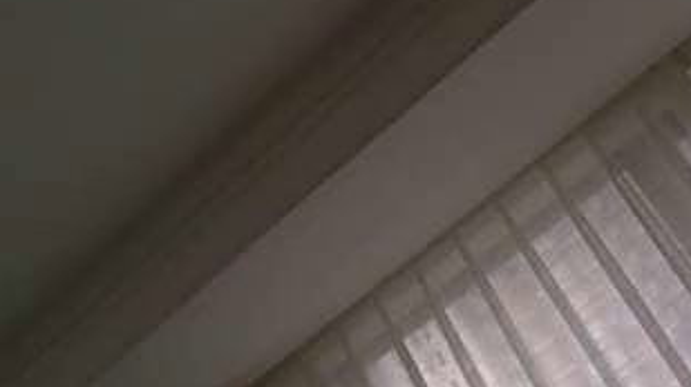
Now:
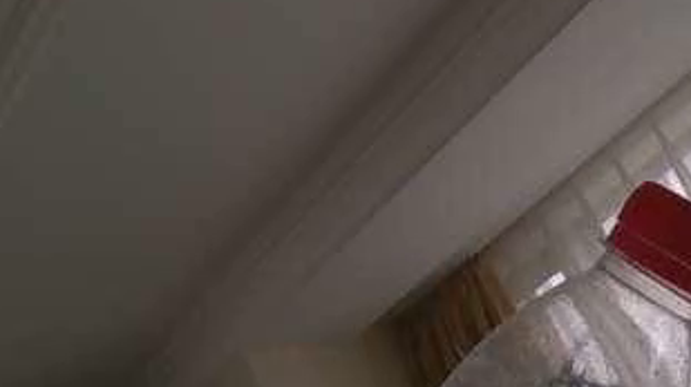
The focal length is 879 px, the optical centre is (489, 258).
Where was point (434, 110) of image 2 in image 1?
[193, 252]
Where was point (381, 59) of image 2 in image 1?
[138, 197]
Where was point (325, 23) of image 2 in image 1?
[77, 157]
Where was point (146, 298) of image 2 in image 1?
out of view
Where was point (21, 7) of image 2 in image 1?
out of view
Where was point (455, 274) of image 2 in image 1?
out of view
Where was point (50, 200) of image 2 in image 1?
out of view
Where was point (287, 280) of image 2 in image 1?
out of view
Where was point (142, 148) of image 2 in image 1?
out of view
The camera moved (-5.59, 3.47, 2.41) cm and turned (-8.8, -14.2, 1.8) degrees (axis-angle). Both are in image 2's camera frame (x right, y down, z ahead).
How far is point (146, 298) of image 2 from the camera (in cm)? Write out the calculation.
Same point in image 1: out of view, so can't triangulate
Depth by eye ~ 294.1 cm
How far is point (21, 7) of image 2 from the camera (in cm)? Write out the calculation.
Same point in image 1: out of view, so can't triangulate
Depth by eye ~ 181.4 cm
